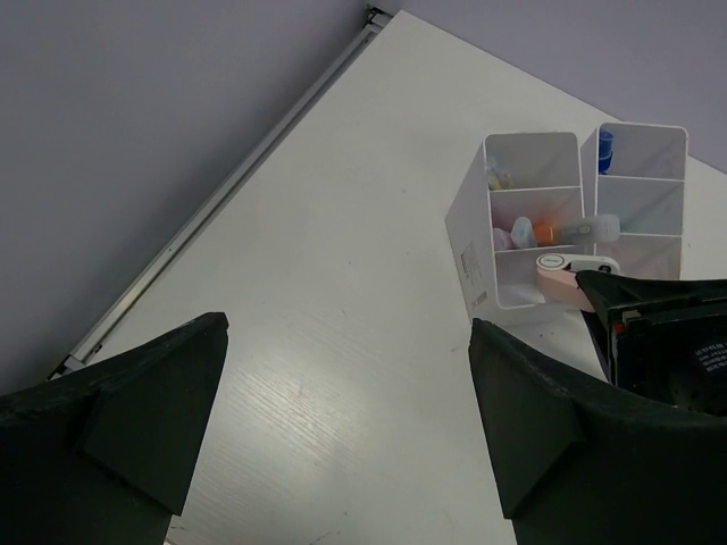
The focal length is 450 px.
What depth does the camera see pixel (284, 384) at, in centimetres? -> Somewhere near 42.1 centimetres.
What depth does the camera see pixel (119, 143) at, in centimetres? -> Somewhere near 37.0 centimetres.
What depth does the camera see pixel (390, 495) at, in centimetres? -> Somewhere near 39.3 centimetres.
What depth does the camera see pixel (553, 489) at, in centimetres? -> Somewhere near 8.2 centimetres.
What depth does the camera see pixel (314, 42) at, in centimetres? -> Somewhere near 58.1 centimetres.
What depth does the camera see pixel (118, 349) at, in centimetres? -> Somewhere near 41.6 centimetres.
